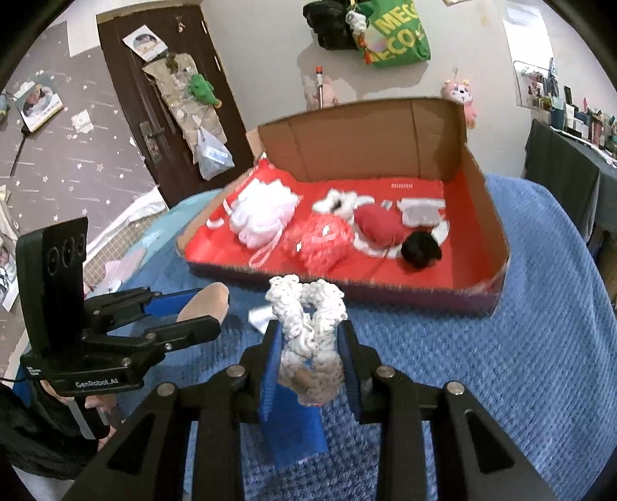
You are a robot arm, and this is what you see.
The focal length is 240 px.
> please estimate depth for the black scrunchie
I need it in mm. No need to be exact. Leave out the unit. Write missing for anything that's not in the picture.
193
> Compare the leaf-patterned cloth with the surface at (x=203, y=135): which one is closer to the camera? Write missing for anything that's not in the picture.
missing
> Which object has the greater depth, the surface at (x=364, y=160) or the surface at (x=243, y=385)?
surface at (x=364, y=160)
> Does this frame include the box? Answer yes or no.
Yes.
